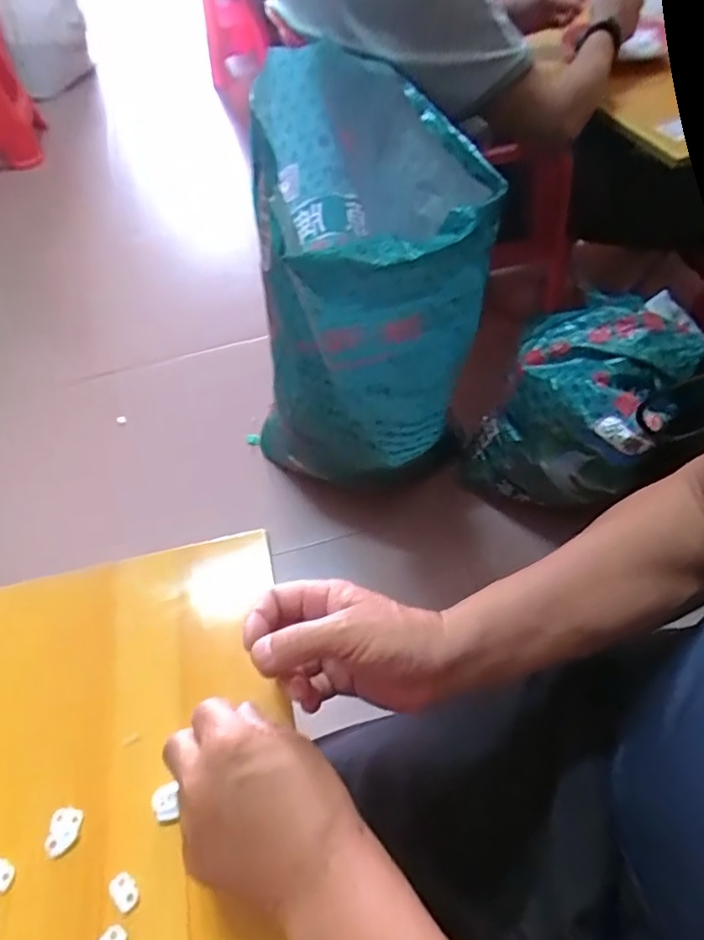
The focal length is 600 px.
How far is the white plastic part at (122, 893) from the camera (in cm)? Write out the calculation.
Endpoints: (124, 871), (124, 914)
Actual span ~ 2.5 cm
Span in the image = 914 - 871 = 43 px
Distance from the camera = focal length * actual span / span in the image = 600 * 2.5 / 43 = 34.9 cm
